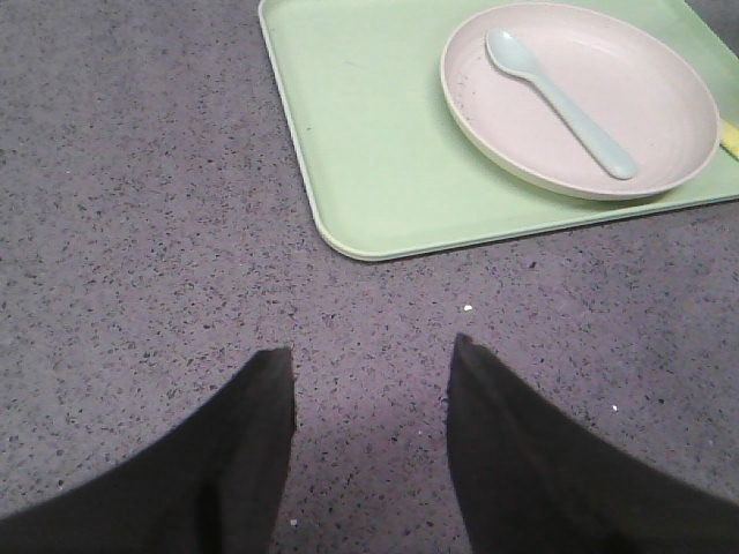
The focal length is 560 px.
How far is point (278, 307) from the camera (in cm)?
31.0
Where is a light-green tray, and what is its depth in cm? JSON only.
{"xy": [398, 185], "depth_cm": 36.6}
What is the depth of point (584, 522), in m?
0.063
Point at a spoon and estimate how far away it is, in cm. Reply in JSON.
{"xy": [509, 54], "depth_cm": 43.2}
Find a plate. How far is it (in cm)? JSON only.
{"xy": [629, 81], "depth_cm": 44.0}
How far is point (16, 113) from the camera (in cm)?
36.7
